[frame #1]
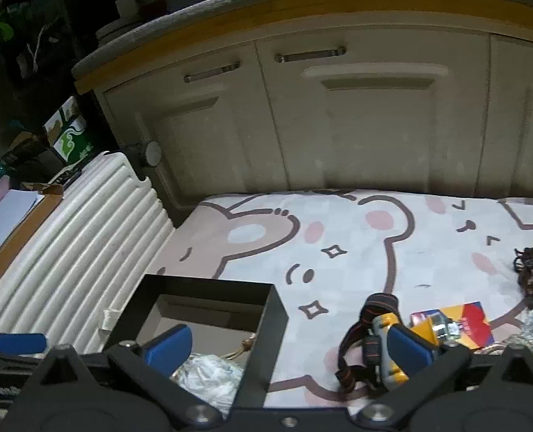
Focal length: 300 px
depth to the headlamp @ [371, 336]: 0.264 m
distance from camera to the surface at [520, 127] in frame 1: 0.341 m
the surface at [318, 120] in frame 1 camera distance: 0.473 m
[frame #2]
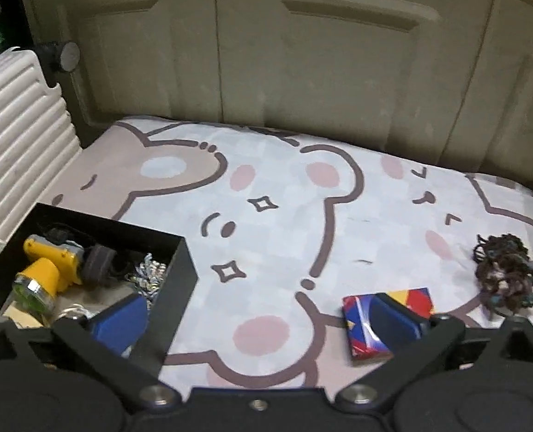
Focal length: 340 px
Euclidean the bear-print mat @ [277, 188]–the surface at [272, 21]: 0.220 m
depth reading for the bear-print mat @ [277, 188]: 0.431 m
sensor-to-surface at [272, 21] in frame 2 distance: 0.395 m
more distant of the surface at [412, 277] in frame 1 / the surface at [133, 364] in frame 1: the surface at [412, 277] in frame 1
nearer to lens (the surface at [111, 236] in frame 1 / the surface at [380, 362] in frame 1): the surface at [380, 362] in frame 1
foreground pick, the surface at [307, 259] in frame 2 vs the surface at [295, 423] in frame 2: the surface at [295, 423] in frame 2
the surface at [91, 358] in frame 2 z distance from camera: 0.064 m
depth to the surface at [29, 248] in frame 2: 0.303 m
